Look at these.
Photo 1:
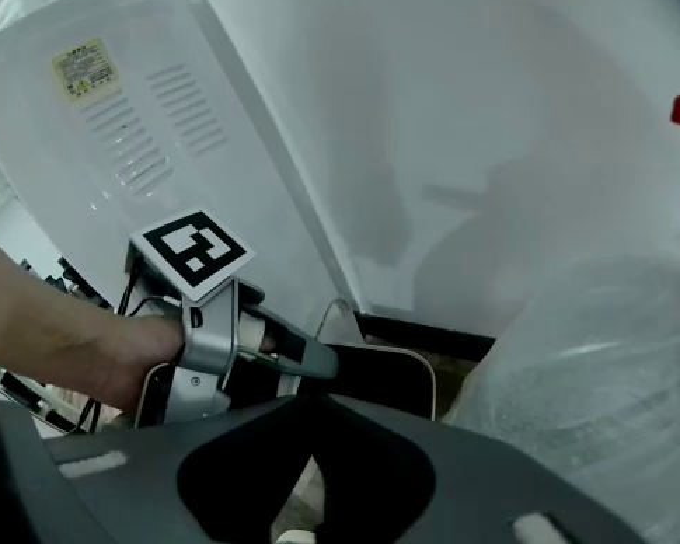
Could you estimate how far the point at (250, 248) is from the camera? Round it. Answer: 15 centimetres.
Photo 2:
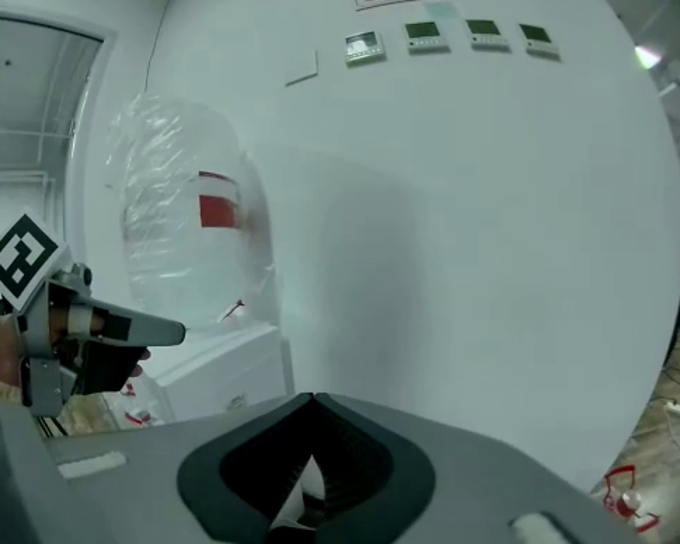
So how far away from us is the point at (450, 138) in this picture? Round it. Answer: 32 centimetres.
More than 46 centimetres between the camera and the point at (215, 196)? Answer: No.
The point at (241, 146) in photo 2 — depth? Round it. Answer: 46 centimetres.
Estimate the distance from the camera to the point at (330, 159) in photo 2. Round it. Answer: 40 centimetres.
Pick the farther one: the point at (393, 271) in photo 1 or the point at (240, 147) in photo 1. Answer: The point at (393, 271) in photo 1.
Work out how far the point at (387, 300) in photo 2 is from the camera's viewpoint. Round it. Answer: 39 centimetres.
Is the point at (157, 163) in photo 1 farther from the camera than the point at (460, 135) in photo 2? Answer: No.
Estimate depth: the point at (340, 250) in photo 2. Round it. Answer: 41 centimetres.
